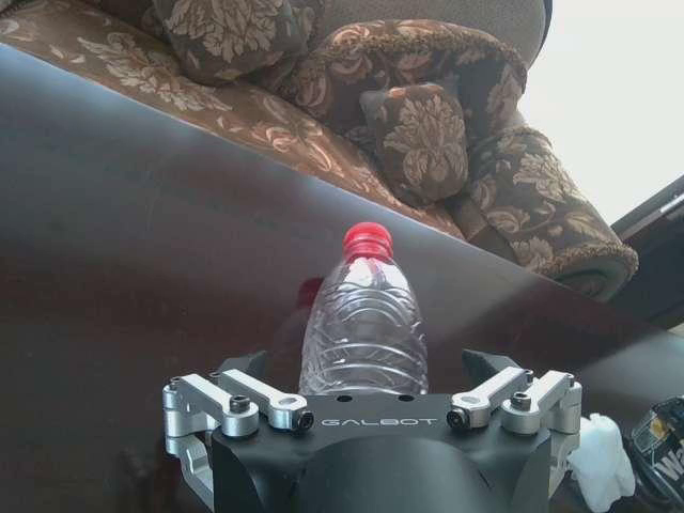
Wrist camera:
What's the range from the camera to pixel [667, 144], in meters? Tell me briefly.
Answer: 1.92 metres, roughly.
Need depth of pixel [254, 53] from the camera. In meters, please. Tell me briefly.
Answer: Depth: 1.09 metres.
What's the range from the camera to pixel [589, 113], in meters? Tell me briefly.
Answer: Roughly 1.95 metres from the viewpoint.
